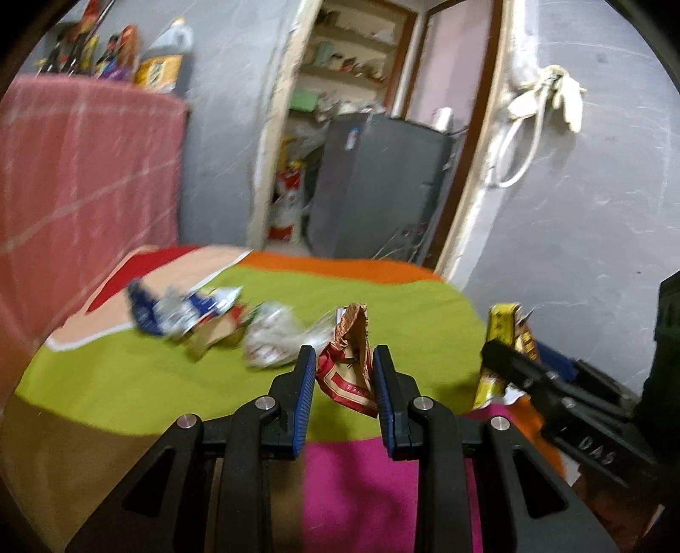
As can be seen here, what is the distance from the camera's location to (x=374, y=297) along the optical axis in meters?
0.316

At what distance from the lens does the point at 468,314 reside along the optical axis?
0.299 meters

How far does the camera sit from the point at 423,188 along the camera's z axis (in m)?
1.151

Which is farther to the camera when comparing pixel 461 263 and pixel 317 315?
pixel 461 263

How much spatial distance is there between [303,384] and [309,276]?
0.240m

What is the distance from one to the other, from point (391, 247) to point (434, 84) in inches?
44.54

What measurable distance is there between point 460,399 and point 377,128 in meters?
1.064

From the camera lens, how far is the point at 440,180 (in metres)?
1.143

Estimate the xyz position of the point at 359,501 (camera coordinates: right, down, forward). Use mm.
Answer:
(11, 126, 115)

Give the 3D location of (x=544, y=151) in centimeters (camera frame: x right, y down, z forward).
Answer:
(69.9, -46.6, 60.2)

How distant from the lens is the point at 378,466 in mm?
138

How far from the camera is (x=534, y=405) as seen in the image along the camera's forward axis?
94 millimetres

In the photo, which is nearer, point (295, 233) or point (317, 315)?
point (317, 315)

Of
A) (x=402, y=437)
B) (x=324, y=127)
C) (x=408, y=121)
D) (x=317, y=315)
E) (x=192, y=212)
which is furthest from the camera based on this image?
(x=324, y=127)

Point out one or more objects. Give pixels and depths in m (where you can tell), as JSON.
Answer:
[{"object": "yellow wrapper", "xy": [502, 327], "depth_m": 0.163}, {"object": "crumpled white wrapper", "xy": [272, 340], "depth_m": 0.187}, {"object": "many-coloured cloth", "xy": [127, 374], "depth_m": 0.132}, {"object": "grey cabinet", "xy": [374, 182], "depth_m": 1.076}, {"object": "pink checked cloth", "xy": [85, 179]}]

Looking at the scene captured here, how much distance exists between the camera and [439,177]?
1.134 meters

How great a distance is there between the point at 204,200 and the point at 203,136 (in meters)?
0.176

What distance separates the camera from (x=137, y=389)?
0.128m
